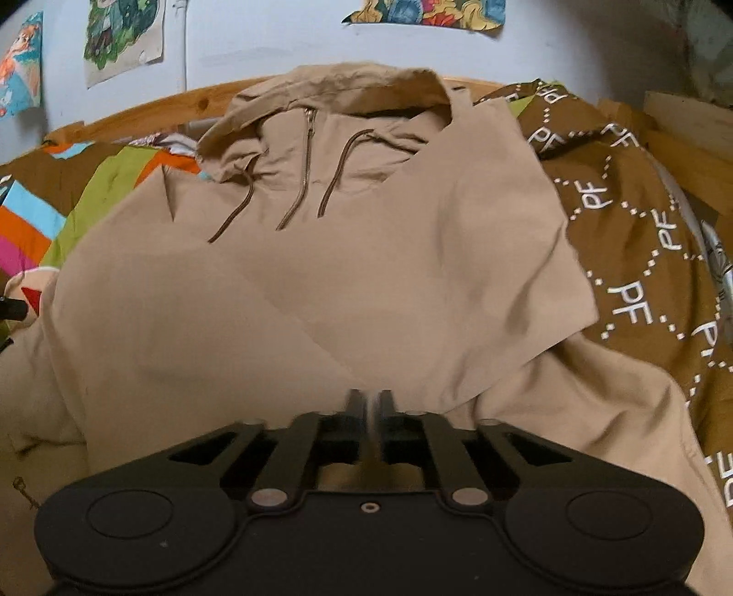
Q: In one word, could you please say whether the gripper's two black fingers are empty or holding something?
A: Empty
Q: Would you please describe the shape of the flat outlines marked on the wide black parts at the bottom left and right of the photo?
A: They are oval.
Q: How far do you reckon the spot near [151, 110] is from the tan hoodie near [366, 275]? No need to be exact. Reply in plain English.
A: I get 53 cm.
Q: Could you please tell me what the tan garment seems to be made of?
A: Woven fabric
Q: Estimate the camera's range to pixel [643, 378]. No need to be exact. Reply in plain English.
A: I'd estimate 13 cm.
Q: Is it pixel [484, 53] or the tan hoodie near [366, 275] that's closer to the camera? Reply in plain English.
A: The tan hoodie near [366, 275] is nearer the lens.
